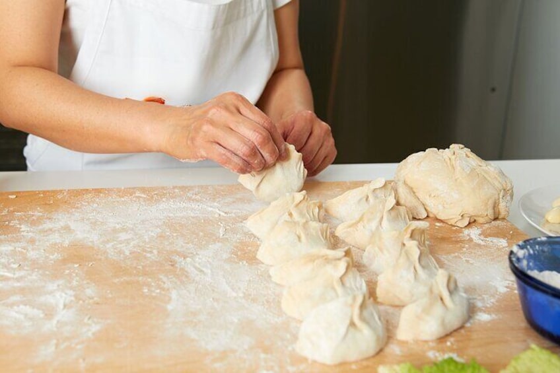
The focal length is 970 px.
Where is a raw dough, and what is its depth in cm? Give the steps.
Pixel: (457, 185)
Opposite edges: (399, 165), (510, 203)
Size in pixels = sqrt((510 - 399)^2 + (203 - 165)^2) = 117 px
Actual size: about 15.7 cm
Depth = focal length * actual size / size in pixels = 970 * 15.7 / 117 = 130.2 cm
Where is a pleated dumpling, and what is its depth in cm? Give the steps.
Pixel: (342, 331)
Opposite edges: (296, 344), (381, 320)
Size in pixels = sqrt((381 - 296)^2 + (344 - 320)^2) = 88 px
Actual size: about 9.1 cm
Depth = focal length * actual size / size in pixels = 970 * 9.1 / 88 = 100.3 cm
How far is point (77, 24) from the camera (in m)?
1.49
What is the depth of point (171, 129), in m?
1.31
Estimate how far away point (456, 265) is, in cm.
117.6
